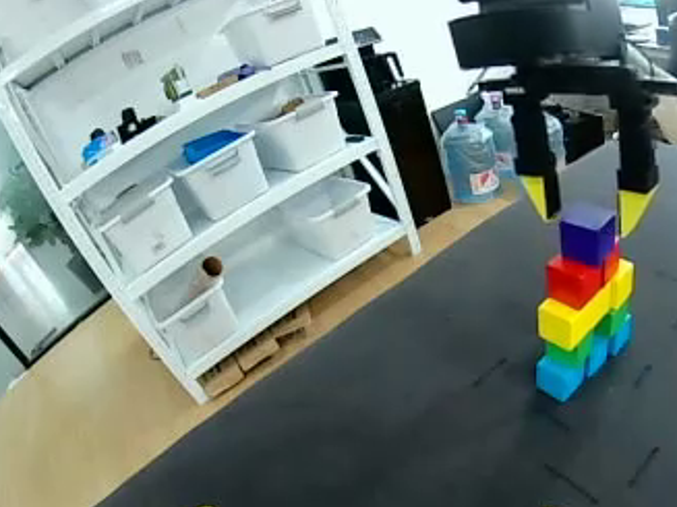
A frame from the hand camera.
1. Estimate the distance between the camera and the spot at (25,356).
250.9 cm
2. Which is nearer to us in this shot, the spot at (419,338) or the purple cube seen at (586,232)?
the purple cube seen at (586,232)
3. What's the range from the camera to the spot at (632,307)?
36.4 cm
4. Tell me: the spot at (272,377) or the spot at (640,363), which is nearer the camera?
the spot at (640,363)
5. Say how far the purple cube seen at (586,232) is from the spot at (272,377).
34.8 cm
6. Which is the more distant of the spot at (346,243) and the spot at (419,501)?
the spot at (346,243)
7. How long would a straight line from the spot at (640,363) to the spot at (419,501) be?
23.1 cm
